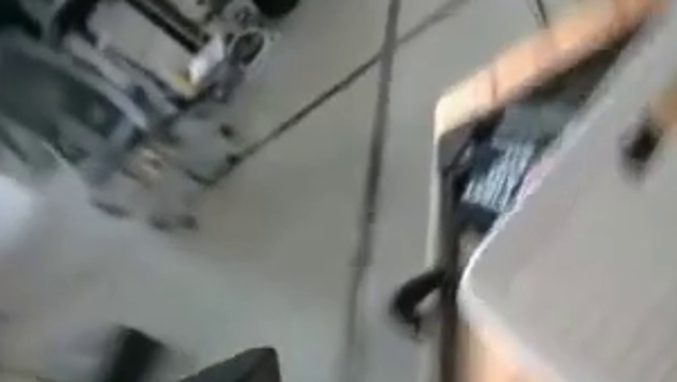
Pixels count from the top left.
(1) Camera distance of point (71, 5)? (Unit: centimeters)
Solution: 455.2 centimeters.
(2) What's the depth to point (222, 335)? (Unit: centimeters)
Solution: 325.4 centimeters.
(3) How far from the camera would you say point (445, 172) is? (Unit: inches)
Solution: 31.2 inches.
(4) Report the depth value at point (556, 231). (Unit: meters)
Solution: 0.361 meters.
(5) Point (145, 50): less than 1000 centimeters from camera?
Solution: Yes.
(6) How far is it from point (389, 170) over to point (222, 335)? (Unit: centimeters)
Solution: 105.7 centimeters.
